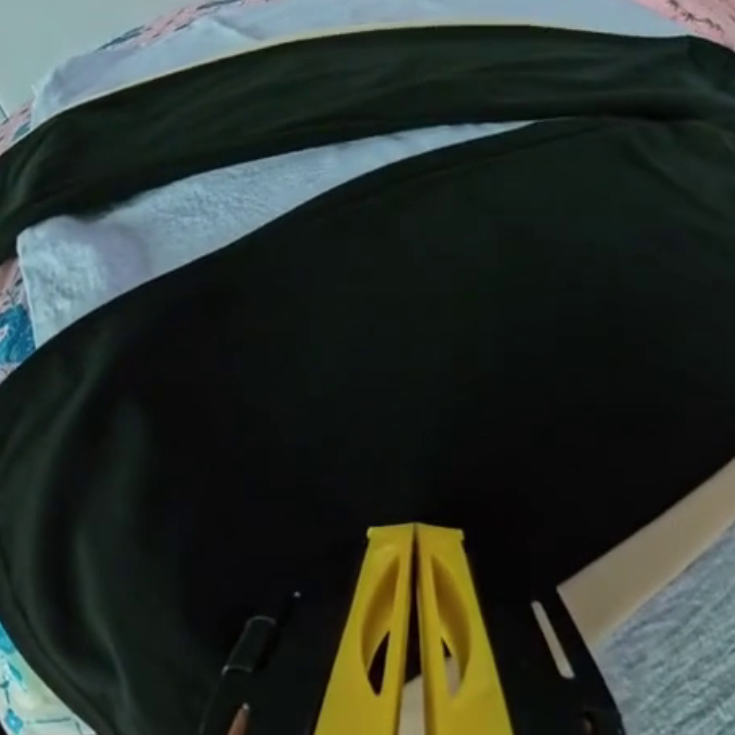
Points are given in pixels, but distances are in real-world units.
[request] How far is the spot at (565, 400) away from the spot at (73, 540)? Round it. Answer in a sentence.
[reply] The distance of the spot at (565, 400) from the spot at (73, 540) is about 28 centimeters.
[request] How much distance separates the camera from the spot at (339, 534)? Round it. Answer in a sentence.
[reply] The spot at (339, 534) has a depth from the camera of 21 centimeters.
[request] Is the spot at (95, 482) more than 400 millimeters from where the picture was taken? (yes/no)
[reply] no
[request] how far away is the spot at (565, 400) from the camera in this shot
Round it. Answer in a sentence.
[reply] Measured from the camera, the spot at (565, 400) is 23 centimeters away.
